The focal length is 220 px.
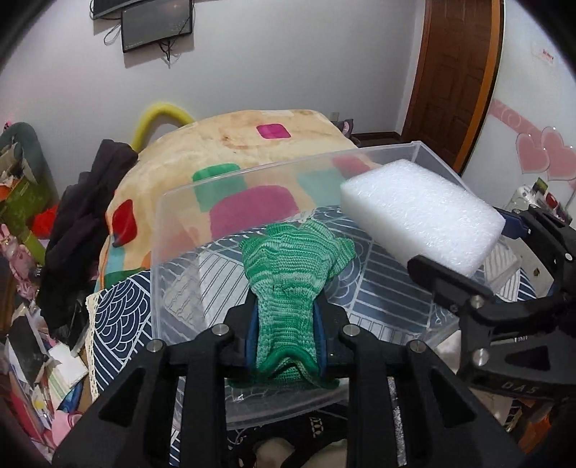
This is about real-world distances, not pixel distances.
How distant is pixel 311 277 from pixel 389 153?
15.3 cm

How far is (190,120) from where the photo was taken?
1128mm

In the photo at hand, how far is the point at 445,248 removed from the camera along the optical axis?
0.096 meters

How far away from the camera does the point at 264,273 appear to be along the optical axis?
0.351ft

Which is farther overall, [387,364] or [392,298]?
[392,298]

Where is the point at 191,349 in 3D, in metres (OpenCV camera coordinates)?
(-0.036, 0.044, 0.069)

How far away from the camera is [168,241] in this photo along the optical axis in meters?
0.139

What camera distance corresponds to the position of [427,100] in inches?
56.45

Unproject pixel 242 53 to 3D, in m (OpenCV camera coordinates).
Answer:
(-0.273, -1.046, 0.961)

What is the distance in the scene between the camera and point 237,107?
47.87 inches

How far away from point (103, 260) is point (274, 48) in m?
1.387

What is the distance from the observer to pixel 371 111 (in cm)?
166.0

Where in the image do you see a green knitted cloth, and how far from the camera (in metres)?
[292, 266], 0.109 metres

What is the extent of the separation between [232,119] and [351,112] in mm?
1364

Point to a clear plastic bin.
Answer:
[173,252]

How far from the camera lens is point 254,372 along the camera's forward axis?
0.067 metres

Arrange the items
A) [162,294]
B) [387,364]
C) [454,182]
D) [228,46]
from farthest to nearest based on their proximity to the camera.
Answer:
[228,46]
[454,182]
[162,294]
[387,364]

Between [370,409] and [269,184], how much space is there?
16.5cm

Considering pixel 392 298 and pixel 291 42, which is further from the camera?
pixel 291 42

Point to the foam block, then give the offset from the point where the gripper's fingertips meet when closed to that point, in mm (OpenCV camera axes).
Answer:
(421, 216), offset (80, -45, -15)

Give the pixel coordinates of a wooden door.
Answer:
(454, 72)
